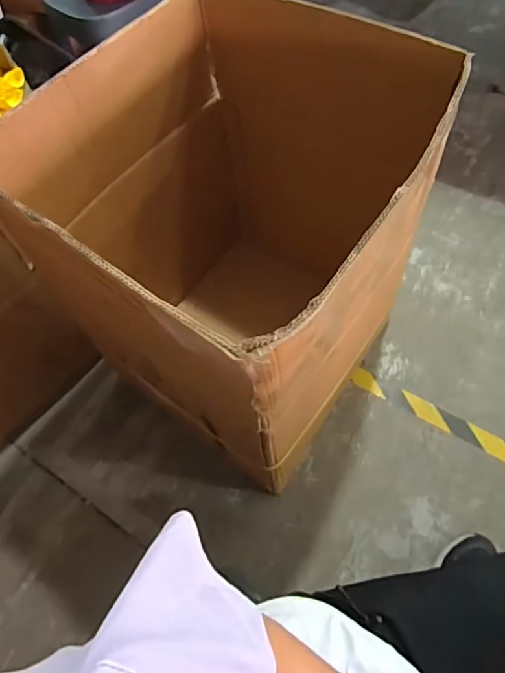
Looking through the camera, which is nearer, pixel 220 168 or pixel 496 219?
pixel 220 168

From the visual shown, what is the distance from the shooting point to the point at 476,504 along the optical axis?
113.5cm

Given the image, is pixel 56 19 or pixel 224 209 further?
pixel 56 19

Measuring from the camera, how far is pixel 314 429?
1.220m

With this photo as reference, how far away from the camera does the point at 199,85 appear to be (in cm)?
97.6

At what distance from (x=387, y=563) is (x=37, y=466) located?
0.844 m

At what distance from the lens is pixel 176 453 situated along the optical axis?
1.206m

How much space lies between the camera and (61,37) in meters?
1.592

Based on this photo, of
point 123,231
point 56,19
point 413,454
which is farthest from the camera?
point 56,19

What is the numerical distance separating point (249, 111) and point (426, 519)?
1000 millimetres

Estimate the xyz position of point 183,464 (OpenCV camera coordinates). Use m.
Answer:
(-0.164, 0.290, 1.198)

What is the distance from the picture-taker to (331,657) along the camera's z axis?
47.8 cm

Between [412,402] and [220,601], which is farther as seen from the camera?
[412,402]

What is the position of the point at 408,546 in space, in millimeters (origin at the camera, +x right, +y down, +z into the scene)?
(338, 440, 1125)

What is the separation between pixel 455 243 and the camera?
4.723 ft

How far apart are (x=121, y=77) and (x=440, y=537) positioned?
3.735 feet

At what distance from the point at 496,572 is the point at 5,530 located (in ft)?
3.474

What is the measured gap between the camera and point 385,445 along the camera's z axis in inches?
47.59

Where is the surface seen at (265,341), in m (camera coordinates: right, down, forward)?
(0.013, 0.001, 0.484)

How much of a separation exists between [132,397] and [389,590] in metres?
0.866

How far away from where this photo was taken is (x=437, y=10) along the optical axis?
1.991m

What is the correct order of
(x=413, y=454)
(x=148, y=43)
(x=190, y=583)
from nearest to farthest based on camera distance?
1. (x=190, y=583)
2. (x=148, y=43)
3. (x=413, y=454)

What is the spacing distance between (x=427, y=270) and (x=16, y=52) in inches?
58.98
